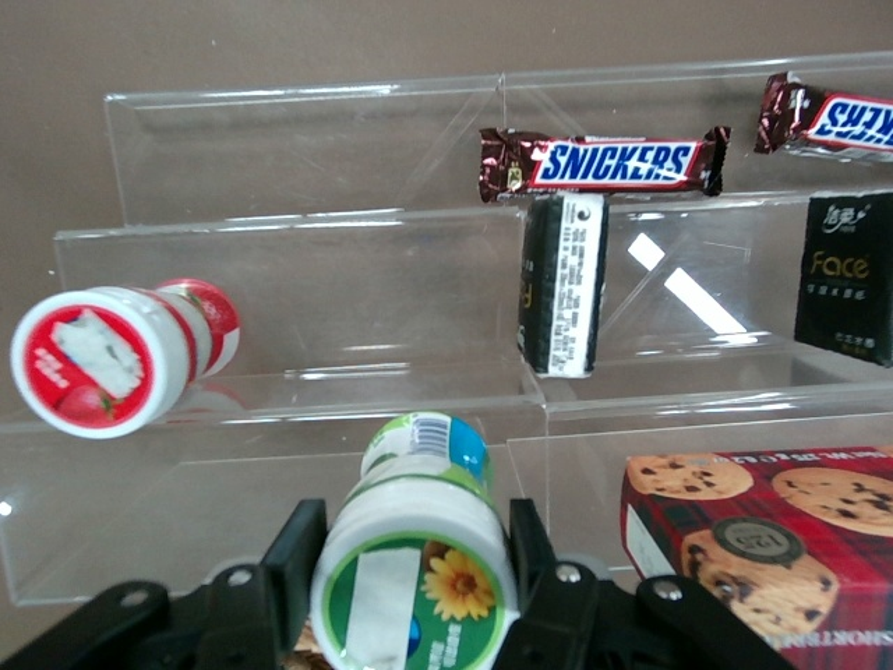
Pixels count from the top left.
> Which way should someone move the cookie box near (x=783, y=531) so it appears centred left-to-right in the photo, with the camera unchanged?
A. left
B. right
A
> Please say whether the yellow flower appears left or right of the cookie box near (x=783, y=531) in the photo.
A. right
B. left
B
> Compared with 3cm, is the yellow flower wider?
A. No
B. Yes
A
